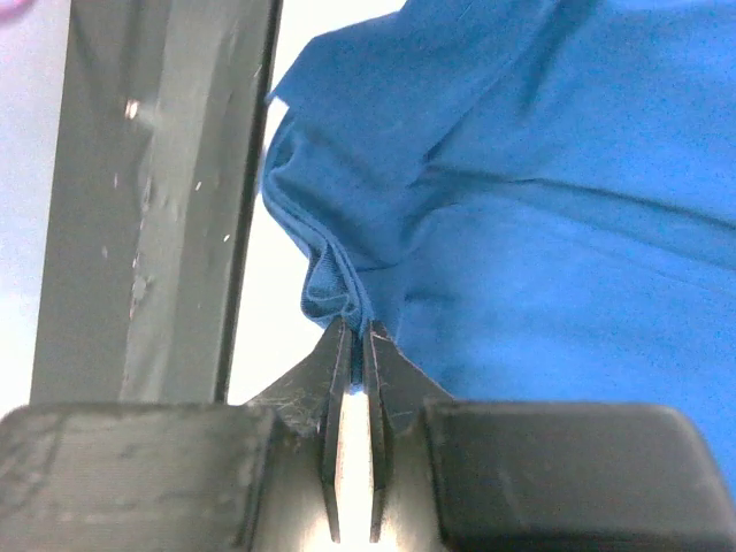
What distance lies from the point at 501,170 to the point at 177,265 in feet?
0.616

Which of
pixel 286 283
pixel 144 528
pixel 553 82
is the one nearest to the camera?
pixel 144 528

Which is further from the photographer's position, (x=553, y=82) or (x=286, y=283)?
(x=286, y=283)

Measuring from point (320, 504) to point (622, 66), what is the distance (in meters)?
0.223

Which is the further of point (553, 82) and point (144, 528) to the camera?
point (553, 82)

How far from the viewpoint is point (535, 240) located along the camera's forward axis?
0.218 meters

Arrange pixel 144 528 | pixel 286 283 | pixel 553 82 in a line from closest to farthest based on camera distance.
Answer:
1. pixel 144 528
2. pixel 553 82
3. pixel 286 283

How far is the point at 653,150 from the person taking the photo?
0.201 meters

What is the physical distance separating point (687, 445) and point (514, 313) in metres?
0.195

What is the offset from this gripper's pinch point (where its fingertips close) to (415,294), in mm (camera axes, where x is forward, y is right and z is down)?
(77, 28, -11)

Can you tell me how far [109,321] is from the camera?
0.919 feet

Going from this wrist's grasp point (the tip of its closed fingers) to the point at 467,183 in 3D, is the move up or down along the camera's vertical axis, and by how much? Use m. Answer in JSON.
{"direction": "up", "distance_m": 0.065}

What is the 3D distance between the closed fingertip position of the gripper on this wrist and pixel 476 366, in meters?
0.096

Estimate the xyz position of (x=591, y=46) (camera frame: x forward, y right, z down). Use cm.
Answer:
(19.8, 10.0, -10.4)

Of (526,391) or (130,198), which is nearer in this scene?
(526,391)

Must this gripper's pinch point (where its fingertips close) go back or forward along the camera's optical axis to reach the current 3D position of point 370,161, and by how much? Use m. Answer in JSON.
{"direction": "forward", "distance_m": 0.056}

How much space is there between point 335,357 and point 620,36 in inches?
7.70

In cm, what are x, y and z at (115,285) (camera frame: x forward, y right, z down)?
(27.8, -15.5, 0.3)

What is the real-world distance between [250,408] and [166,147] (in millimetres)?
269

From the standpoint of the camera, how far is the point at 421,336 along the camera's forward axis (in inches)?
8.90

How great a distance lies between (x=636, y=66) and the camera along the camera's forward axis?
199mm

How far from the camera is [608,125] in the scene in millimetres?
204

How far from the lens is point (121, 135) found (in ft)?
0.895

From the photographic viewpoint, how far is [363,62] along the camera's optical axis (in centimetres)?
20.2

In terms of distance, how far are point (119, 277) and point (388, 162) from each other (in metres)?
0.184

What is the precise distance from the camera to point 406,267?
225 millimetres

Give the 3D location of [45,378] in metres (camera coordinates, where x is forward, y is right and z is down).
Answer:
(0.294, -0.210, 0.064)
